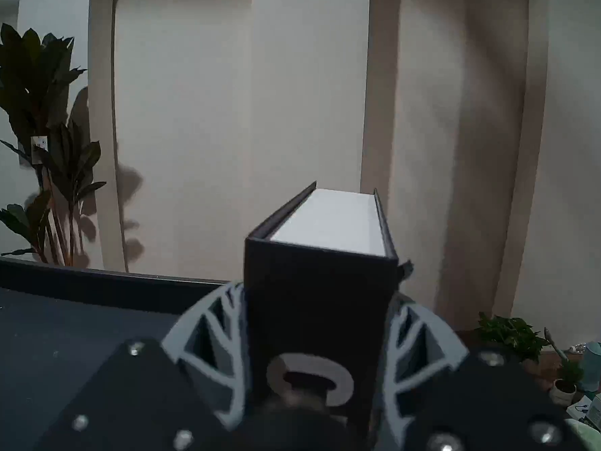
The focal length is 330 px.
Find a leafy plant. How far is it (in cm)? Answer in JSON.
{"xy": [509, 332], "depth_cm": 136.7}
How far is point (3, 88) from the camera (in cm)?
117.0
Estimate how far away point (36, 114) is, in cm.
131.3
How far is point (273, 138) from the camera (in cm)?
143.4
